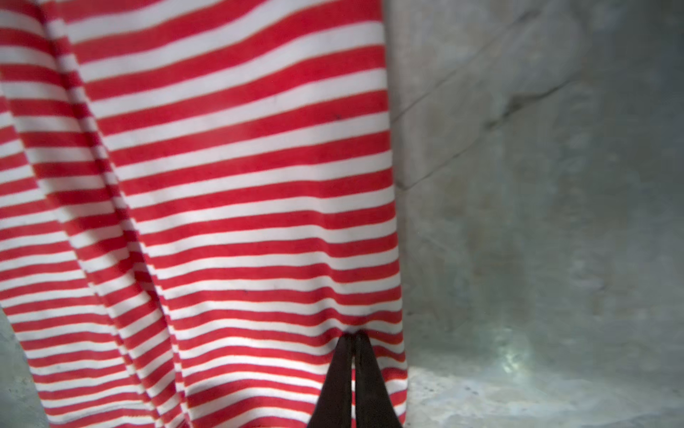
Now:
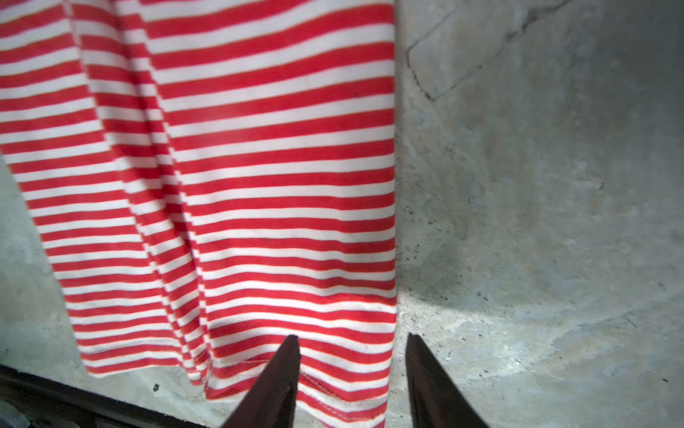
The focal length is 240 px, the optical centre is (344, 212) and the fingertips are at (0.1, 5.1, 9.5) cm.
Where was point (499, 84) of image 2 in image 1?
[479, 175]
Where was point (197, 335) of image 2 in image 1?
[172, 405]
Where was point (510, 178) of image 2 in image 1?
[497, 273]
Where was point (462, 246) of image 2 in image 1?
[446, 338]
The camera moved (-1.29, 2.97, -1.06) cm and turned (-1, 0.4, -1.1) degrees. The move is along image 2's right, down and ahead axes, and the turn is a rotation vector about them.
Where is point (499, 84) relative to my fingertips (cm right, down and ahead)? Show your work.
In image 1: (479, 175)
Lens distortion: small
Corrected for the turn = (479, 175) rotated by (1, -0.4, 1.1) degrees = (478, 173)
Disparity in y = 173 − 84 = 89 px
Pixels from centre = 173 − 212 = -39 px
Depth = (focal length × move down − pixels from centre × move ahead) ÷ disparity = (240 × 2.97 − (-39) × (-1.06)) ÷ 89 = (712.8 − 41.34) ÷ 89 = 671.46 ÷ 89 = 7.5 cm
Right of the camera ≈ 4.9 cm
Down from the camera ≈ -3.7 cm
From the fingertips = (right, down, depth) − fingertips = (4.9, -3.7, 7.5) − (0.1, 5.1, 9.5) = (4.8, -8.8, -2.0) cm
If I closed now, would that point be between the fingertips? no
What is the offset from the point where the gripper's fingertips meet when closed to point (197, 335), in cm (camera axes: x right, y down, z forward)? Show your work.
In image 1: (172, 405)
Lens distortion: small
Corrected for the turn = (172, 405) rotated by (1, -0.4, 1.1) degrees = (168, 396)
Disparity in y = 396 − 335 = 61 px
Pixels from centre = 396 − 212 = 184 px
Depth = (focal length × move down − pixels from centre × move ahead) ÷ disparity = (240 × 2.97 − 184 × (-1.06)) ÷ 61 = (712.8 − (-195.04)) ÷ 61 = 907.84 ÷ 61 = 14.9 cm
Right of the camera ≈ -9.2 cm
Down from the camera ≈ 7.2 cm
From the fingertips = (right, down, depth) − fingertips = (-9.2, 7.2, 14.9) − (0.1, 5.1, 9.5) = (-9.3, 2.1, 5.4) cm
If I closed now, would that point be between the fingertips? no
